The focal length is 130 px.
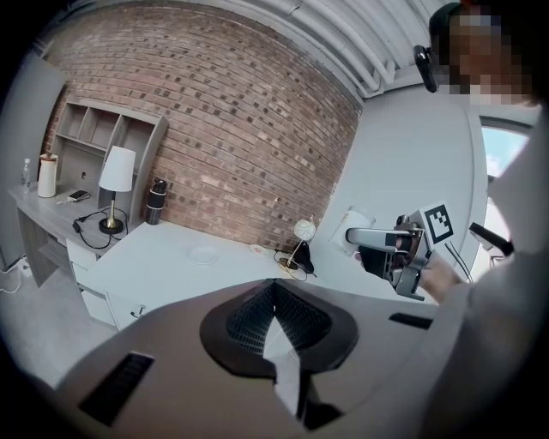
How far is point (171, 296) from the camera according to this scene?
31.3 cm

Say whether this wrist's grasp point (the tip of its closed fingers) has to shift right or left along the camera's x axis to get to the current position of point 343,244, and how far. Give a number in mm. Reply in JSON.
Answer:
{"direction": "right", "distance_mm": 112}

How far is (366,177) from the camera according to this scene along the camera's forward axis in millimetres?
954

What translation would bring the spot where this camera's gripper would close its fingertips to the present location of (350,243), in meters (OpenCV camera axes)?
(0.122, -0.009, 0.086)

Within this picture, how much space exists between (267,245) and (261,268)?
1.080 feet

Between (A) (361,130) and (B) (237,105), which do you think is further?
(A) (361,130)

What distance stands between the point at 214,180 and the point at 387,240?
33.76 inches

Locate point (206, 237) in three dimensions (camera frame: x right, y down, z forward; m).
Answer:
(-0.437, 0.130, 0.792)

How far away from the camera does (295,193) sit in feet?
3.34

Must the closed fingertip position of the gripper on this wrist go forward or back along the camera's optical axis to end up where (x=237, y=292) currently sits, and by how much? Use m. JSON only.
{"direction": "back", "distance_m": 0.028}

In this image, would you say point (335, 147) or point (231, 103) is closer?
point (231, 103)

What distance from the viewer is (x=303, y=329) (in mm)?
70

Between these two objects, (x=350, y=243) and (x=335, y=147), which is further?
(x=335, y=147)

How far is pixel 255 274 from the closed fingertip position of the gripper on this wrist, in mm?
609

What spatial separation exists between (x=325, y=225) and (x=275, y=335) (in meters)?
1.01

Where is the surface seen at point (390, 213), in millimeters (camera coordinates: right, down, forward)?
(849, -31, 745)

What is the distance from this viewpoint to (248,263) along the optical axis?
0.73 meters

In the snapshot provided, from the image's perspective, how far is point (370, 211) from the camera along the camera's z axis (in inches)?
34.43

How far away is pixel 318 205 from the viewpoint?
115.2 cm

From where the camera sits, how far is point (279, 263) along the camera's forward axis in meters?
0.88

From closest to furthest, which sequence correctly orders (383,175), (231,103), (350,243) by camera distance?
(350,243)
(231,103)
(383,175)

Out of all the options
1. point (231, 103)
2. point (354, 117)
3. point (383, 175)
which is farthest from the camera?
point (354, 117)

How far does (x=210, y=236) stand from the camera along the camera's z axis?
83.0cm

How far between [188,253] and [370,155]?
1.54 meters

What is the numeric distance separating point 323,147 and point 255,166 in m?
0.64

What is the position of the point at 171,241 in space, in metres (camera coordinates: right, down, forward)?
(-0.521, 0.125, 0.566)

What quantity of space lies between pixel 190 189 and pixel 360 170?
136.5 cm
